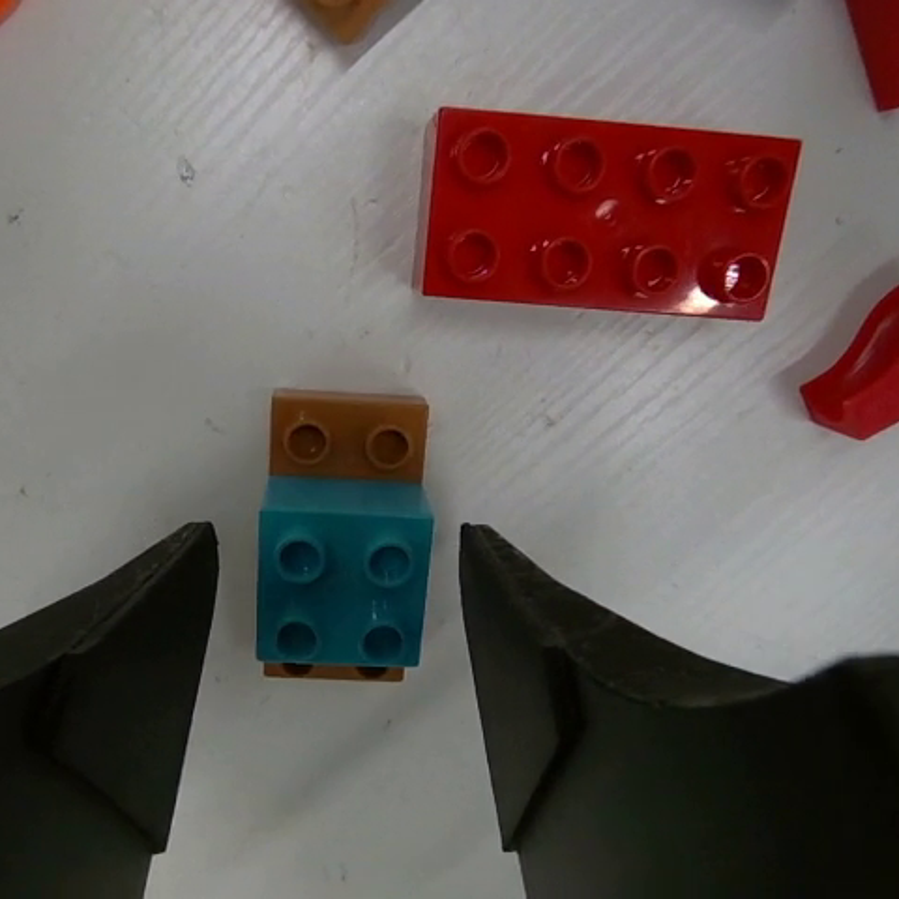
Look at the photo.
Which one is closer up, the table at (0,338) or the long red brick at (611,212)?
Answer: It looks like the long red brick is nearer.
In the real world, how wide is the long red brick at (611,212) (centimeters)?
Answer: I'd put it at 3.2 cm.
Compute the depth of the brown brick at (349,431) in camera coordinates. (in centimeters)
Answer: Close to 14.5 cm.
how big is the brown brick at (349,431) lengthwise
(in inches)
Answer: It comes to about 1.2 in.
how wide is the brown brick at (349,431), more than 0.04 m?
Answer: No
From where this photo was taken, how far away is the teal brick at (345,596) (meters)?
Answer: Somewhere near 0.133 m.
